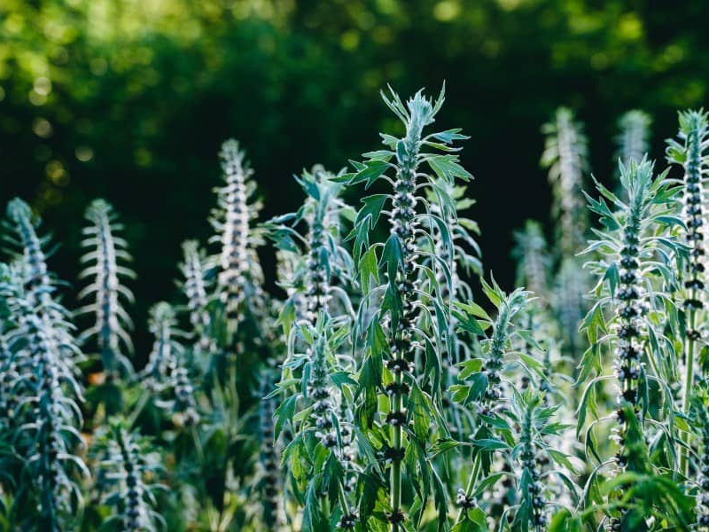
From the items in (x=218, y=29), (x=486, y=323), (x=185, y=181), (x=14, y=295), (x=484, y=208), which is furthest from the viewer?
(x=218, y=29)

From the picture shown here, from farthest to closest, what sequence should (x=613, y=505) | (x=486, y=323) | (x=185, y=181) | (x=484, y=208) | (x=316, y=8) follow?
(x=316, y=8), (x=484, y=208), (x=185, y=181), (x=486, y=323), (x=613, y=505)

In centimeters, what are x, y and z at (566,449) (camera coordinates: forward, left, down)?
(367, -104, 90)

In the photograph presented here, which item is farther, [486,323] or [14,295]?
[14,295]

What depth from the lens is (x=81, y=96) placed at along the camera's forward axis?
7748 millimetres

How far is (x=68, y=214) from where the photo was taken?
733cm

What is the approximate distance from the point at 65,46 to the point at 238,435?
617 cm

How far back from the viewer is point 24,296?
3.47 meters

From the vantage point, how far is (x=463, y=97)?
401 inches

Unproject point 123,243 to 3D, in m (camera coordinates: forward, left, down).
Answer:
(4.24, 1.32, -0.13)

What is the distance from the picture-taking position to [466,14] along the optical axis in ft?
36.3

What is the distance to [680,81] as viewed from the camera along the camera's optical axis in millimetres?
9833

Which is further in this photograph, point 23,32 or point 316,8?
point 316,8

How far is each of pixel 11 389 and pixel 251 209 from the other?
147 cm

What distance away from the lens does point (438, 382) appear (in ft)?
7.78

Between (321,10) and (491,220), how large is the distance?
8.99 metres

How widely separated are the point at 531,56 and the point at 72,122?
6041 millimetres

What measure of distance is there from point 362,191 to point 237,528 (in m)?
4.61

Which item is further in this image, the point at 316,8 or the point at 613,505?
the point at 316,8

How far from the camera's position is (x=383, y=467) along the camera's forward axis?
8.36 ft

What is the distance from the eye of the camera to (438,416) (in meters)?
2.44

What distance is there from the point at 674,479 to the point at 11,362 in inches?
115

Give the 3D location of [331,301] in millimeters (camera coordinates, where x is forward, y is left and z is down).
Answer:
(3841, 121, 181)
